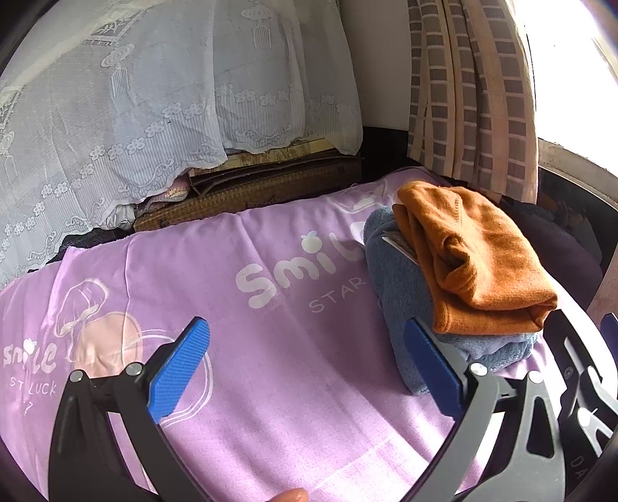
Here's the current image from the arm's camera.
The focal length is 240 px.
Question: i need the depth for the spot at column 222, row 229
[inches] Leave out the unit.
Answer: 15.3

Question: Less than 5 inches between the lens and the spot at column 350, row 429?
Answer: Nope.

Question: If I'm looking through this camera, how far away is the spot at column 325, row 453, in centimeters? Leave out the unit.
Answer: 13.8

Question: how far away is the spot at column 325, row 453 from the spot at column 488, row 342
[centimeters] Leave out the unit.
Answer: 16.0

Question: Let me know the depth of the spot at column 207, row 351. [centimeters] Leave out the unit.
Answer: 22.1

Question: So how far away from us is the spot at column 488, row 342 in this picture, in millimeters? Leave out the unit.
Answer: 145

